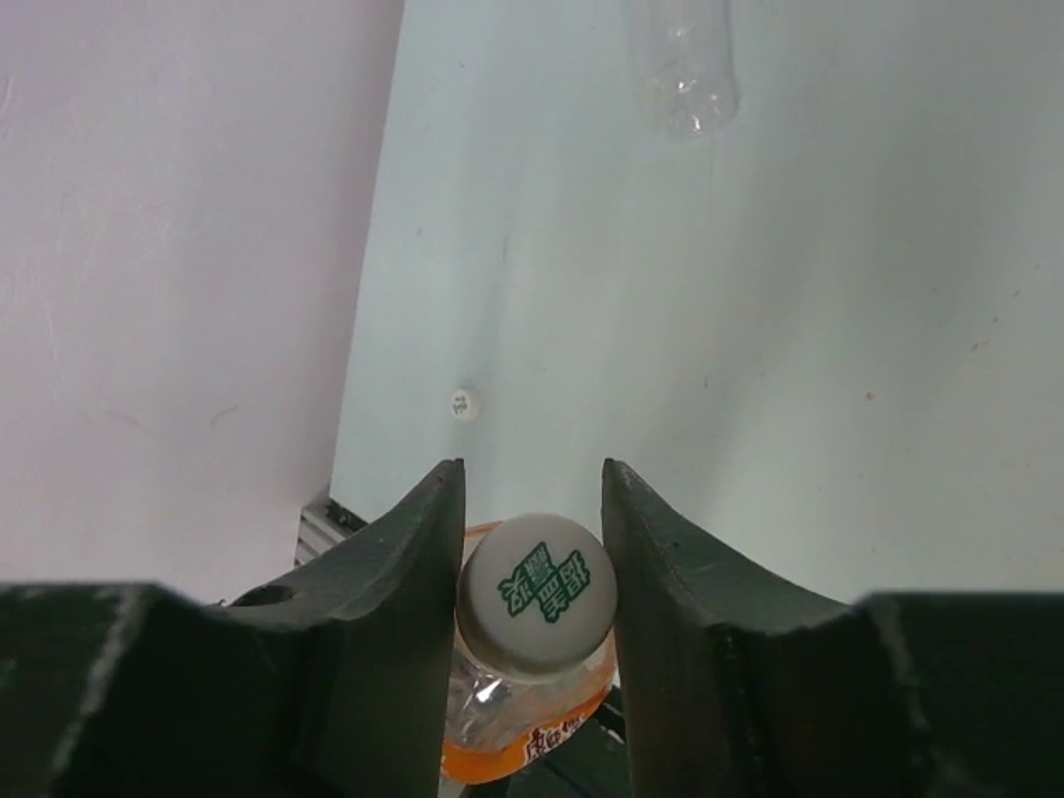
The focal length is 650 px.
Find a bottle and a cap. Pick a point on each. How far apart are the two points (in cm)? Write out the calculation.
Bottle: pixel (682, 37), depth ≈ 46.8 cm
Cap: pixel (537, 586), depth ≈ 11.9 cm
Offset across the image ≈ 31.7 cm
Depth offset = 46.8 - 11.9 = 34.9 cm
Distance = √(offset across the image² + depth offset²) = √(31.7² + 34.9²) = 47.1 cm
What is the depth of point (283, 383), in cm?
79.3
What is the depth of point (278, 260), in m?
0.755
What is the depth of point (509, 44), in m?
0.603
